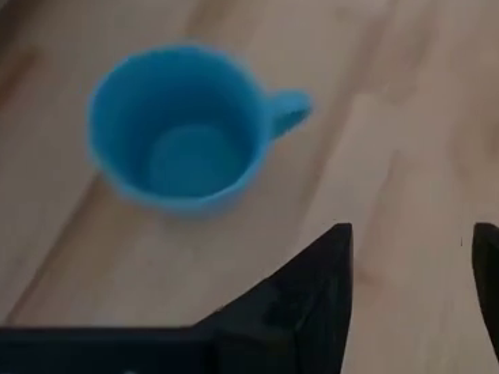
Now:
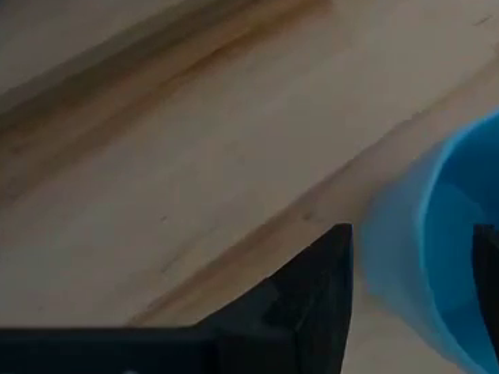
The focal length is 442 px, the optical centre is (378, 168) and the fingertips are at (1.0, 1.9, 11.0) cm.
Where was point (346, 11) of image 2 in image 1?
[56, 54]
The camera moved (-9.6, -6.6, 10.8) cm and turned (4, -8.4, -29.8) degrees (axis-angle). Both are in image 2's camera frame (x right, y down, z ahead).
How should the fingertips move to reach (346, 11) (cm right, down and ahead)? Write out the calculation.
In image 1: (56, 54)
Lens distortion: small
Without the rotation = (56, 54) rotated by (-4, 8.4, 29.8) degrees = (229, -22)
Shift in x = 229 − 346 = -117 px
Pixels from centre = 229 − 378 = -149 px
Depth = (focal length × move right − pixels from centre × move ahead) / shift = (442 × (-9.6) − (-149) × 10.8) / (-117) = (-4243.2 − (-1609.2)) / (-117) = -2634 / (-117) = 22.5 cm
Right of the camera = (x − centre x) × depth / focal length = (346 − 378) × 22.5 / 442 = -1.6 cm
Down from the camera = (y − centre y) × depth / focal length = (11 − 168) × 22.5 / 442 = -8.0 cm
From the fingertips = (right, down, depth) − fingertips = (-1.6, -8.0, 22.5) − (1.0, 1.9, 11.0) = (-2.6, -9.9, 11.5) cm
Between the fingers? no
